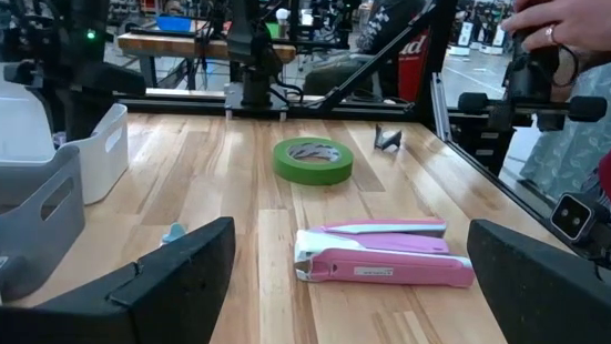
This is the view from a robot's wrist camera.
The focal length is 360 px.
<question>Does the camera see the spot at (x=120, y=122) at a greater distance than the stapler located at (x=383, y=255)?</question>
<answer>Yes</answer>
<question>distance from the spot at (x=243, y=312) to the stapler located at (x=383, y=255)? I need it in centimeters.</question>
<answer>13 centimeters</answer>
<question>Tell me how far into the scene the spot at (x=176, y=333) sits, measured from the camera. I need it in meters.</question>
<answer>0.07 meters</answer>
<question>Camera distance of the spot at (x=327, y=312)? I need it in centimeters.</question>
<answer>31 centimeters</answer>
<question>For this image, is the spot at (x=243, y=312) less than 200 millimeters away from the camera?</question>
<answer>No</answer>
